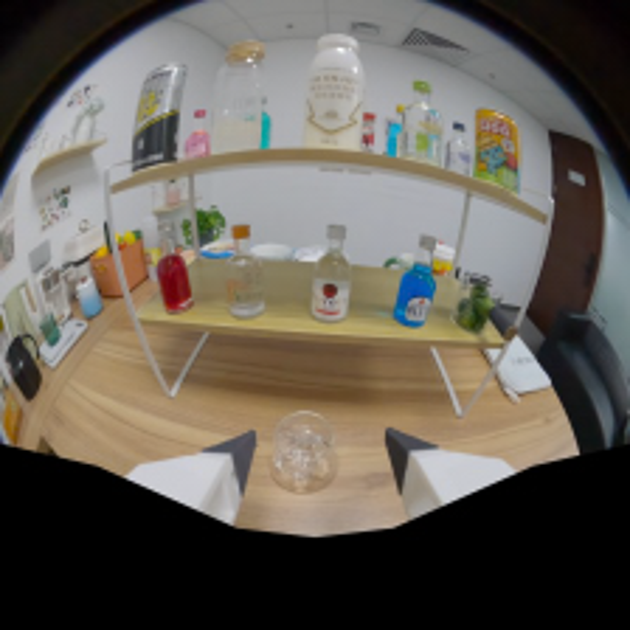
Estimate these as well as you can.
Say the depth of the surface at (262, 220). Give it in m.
1.947 m

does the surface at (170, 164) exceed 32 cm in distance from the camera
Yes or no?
No

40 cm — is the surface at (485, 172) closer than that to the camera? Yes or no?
Yes

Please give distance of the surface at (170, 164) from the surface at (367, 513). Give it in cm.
41.6 cm

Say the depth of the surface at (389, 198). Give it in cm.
177.4 cm

